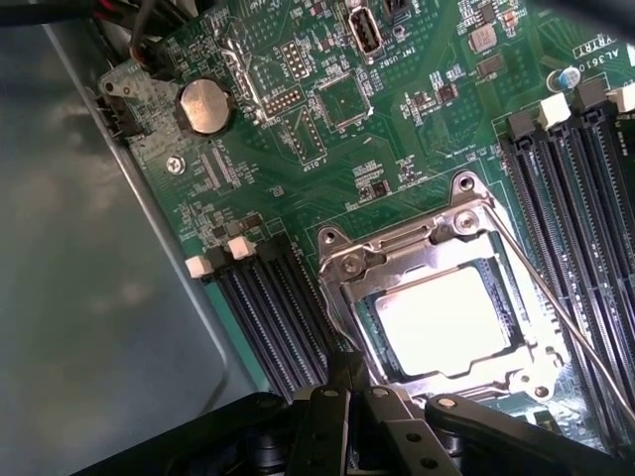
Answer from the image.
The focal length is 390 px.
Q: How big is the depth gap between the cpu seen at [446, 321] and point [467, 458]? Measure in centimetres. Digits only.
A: 6.4
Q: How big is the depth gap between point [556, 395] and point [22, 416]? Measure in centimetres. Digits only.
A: 7.0
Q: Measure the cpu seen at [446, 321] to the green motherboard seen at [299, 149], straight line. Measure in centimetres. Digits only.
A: 8.9
